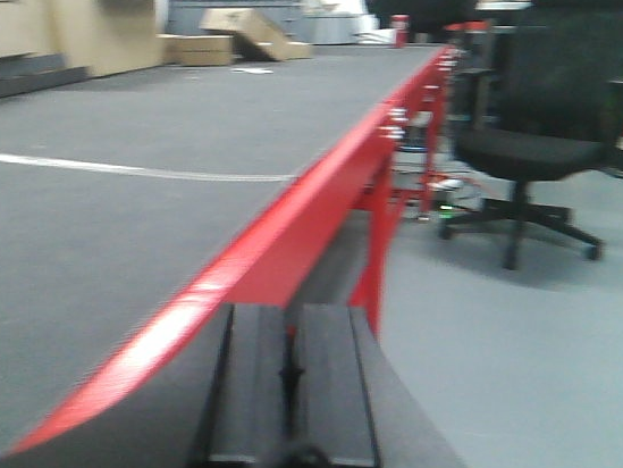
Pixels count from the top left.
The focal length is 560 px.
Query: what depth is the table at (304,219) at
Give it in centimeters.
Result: The camera's distance to the table at (304,219) comes out to 62.6 centimetres.
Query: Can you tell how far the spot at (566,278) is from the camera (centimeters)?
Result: The depth of the spot at (566,278) is 260.5 centimetres.
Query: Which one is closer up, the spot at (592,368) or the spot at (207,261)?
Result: Checking the spot at (592,368) against the spot at (207,261), the one with less depth is the spot at (207,261).
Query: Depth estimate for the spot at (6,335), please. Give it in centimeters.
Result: Judging by eye, the spot at (6,335) is 37.8 centimetres from the camera.
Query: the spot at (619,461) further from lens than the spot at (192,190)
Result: Yes.
